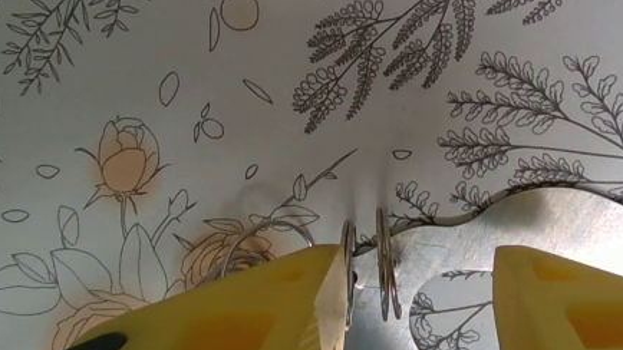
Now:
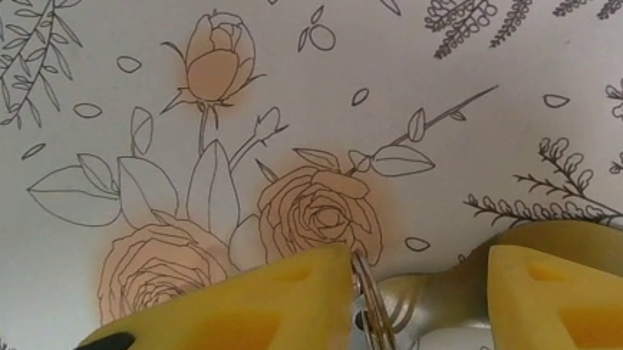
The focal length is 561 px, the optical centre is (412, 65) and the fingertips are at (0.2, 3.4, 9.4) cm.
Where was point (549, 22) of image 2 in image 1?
[387, 95]
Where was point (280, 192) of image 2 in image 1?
[198, 257]
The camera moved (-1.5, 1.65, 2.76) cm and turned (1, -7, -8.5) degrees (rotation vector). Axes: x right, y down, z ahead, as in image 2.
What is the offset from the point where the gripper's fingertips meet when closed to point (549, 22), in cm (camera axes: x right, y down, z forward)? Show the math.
Match in image 1: (387, 95)
Lens distortion: small
Corrected for the turn = (387, 95) rotated by (-1, 7, 8.5) degrees = (450, 106)
Parallax in x = 450 - 549 = -99 px
Pixels from centre = 450 - 412 = 38 px
Depth = (focal length * move right - pixels from centre * move ahead) / parallax = (561 * (-1.5) - 38 * 2.76) / (-99) = (-841.5 - 104.88) / (-99) = -946.38 / (-99) = 9.6 cm
Right of the camera = (x - centre x) * depth / focal length = (549 - 412) * 9.6 / 561 = 2.3 cm
Down from the camera = (y - centre y) * depth / focal length = (22 - 65) * 9.6 / 561 = -0.7 cm
Offset = (right, down, depth) - fingertips = (2.3, -0.7, 9.6) - (0.2, 3.4, 9.4) = (2.1, -4.1, 0.2) cm
Is that point where the fingertips would close? no
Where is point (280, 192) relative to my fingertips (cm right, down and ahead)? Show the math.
Match in image 1: (198, 257)
Lens distortion: small
Corrected for the turn = (198, 257) rotated by (-1, 7, 8.5) degrees = (247, 232)
Parallax in y = 232 - 192 = 40 px
Pixels from centre = 232 - 65 = 167 px
Depth = (focal length * move down - pixels from centre * move ahead) / parallax = (561 * 1.65 - 167 * 2.76) / 40 = (925.65 - 460.92) / 40 = 464.73 / 40 = 11.6 cm
Right of the camera = (x - centre x) * depth / focal length = (280 - 412) * 11.6 / 561 = -2.7 cm
Down from the camera = (y - centre y) * depth / focal length = (192 - 65) * 11.6 / 561 = 2.6 cm
Offset = (right, down, depth) - fingertips = (-2.7, 2.6, 11.6) - (0.2, 3.4, 9.4) = (-2.9, -0.8, 2.2) cm
Is that point where the fingertips would close? no
